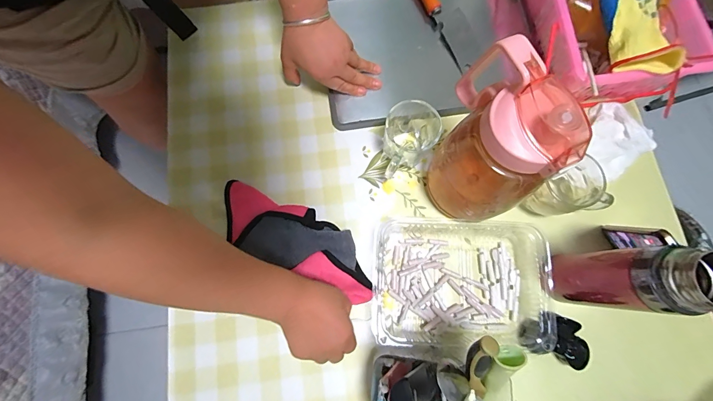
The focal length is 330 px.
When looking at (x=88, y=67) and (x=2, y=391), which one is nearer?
(x=88, y=67)

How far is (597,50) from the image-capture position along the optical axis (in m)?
0.500

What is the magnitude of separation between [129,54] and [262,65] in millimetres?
212

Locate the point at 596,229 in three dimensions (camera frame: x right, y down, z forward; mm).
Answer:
(358, 44, 494)

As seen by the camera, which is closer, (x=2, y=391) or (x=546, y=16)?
(x=546, y=16)

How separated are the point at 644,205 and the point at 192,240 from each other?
2.168ft

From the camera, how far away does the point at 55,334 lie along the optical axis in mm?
722

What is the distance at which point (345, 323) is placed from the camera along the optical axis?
39.9 cm

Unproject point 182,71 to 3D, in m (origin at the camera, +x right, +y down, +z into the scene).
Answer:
(-0.294, -0.218, 0.560)

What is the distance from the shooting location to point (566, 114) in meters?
0.272

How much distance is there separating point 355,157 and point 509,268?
27.8cm

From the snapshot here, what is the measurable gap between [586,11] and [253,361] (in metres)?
0.684

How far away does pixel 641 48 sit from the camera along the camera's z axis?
16.80 inches

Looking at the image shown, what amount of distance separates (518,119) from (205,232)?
0.310 metres

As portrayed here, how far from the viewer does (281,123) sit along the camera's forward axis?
1.748 ft

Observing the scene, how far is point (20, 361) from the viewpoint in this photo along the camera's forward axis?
0.648 meters

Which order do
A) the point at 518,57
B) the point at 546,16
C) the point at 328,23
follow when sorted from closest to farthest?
1. the point at 518,57
2. the point at 328,23
3. the point at 546,16

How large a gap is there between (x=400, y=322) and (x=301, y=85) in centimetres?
40.1

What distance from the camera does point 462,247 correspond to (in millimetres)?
490

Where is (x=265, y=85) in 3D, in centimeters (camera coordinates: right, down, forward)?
(-14.8, -18.8, 54.2)

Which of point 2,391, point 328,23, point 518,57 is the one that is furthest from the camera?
point 2,391

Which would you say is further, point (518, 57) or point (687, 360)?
point (687, 360)

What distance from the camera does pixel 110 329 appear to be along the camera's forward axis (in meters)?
0.926
